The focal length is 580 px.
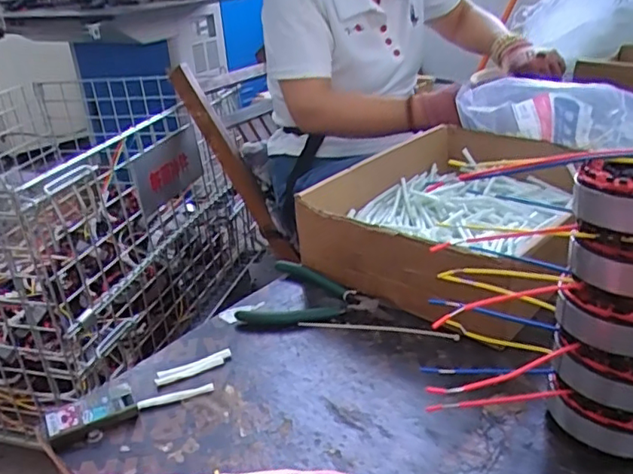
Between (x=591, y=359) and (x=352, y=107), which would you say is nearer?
(x=591, y=359)

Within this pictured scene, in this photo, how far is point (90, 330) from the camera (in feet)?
3.35

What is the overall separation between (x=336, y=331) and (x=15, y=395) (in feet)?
2.53

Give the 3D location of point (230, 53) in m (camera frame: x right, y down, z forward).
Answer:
(-0.285, -0.604, 1.896)

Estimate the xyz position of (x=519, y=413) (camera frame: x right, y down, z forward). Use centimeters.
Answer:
(15.4, 13.4, 44.5)

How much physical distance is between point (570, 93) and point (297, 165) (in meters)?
0.53

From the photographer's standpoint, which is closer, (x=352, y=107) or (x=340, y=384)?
(x=340, y=384)

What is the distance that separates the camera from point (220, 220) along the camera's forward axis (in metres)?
1.45

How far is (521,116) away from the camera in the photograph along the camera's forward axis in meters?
0.79

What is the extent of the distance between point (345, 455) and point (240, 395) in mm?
103

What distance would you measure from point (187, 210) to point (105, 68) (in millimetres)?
499

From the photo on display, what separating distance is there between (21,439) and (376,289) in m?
0.84

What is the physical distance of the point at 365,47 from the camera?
1039mm

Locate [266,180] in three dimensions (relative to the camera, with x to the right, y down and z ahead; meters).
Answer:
(-0.105, -0.119, 1.210)

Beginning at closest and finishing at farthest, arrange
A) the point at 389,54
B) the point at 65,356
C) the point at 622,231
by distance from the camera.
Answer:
the point at 622,231
the point at 65,356
the point at 389,54

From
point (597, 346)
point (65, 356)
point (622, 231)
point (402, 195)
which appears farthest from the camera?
point (65, 356)

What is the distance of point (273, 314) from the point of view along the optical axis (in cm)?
56.5

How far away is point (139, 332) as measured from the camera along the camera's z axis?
112.7 centimetres

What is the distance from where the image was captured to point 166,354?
52.2 cm

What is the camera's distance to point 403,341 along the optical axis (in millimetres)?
525

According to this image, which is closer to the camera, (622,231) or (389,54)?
(622,231)

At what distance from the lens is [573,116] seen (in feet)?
2.42

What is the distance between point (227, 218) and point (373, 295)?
0.95m
